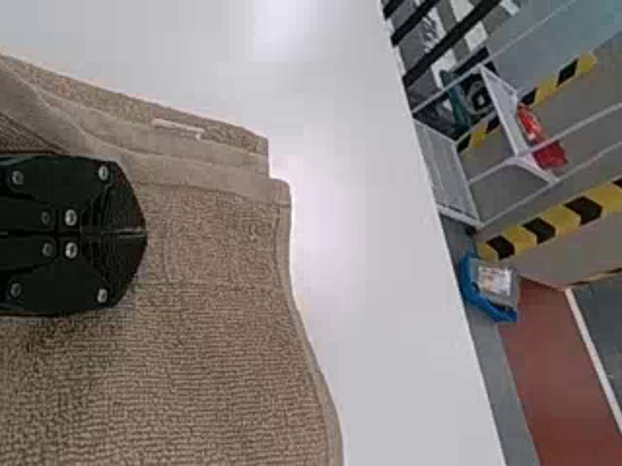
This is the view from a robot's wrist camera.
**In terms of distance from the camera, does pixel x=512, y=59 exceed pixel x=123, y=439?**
yes

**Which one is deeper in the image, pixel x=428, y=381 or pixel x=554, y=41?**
pixel x=554, y=41

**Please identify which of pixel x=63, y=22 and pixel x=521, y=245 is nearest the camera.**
pixel x=63, y=22

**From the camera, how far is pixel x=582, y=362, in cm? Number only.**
229

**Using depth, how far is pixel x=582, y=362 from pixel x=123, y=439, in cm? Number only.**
266

